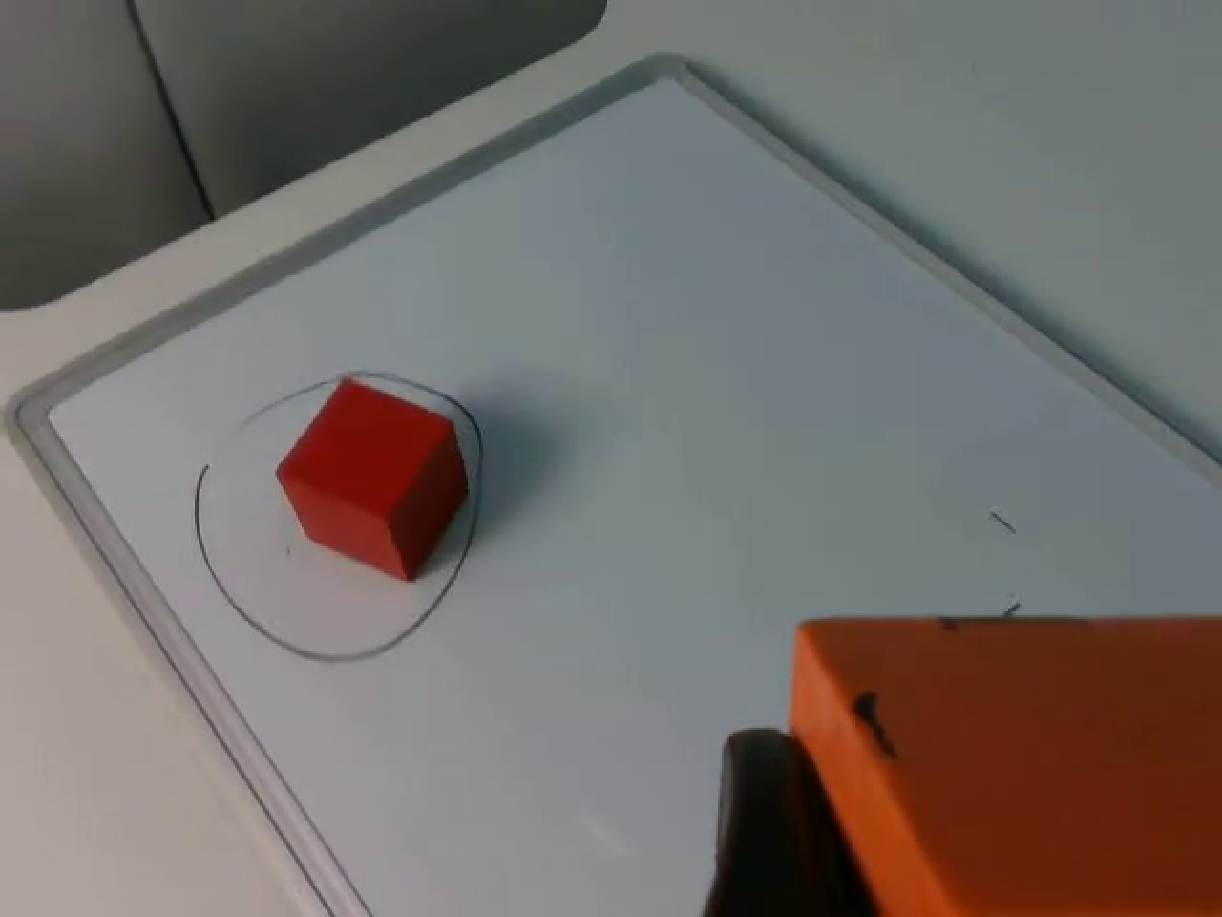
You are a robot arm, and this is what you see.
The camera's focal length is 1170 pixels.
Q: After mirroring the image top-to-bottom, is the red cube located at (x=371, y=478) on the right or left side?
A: left
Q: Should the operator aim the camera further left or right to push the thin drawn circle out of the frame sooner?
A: right
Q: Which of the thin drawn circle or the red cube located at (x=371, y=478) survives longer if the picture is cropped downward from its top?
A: the thin drawn circle
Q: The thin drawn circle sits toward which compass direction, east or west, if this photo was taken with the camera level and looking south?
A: east
